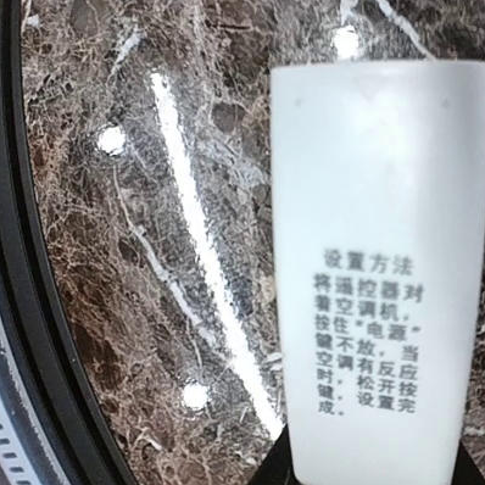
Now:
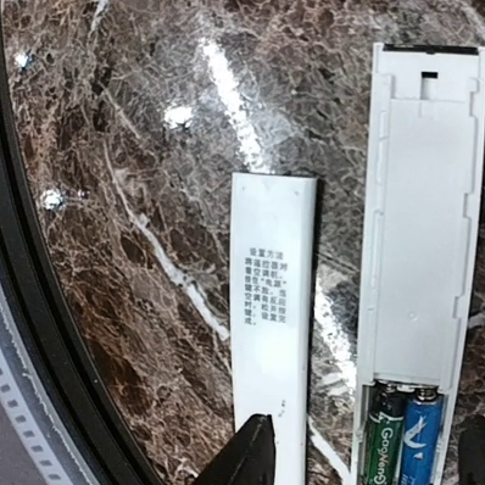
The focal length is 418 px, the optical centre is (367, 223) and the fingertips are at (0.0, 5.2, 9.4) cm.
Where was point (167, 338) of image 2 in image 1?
[147, 323]
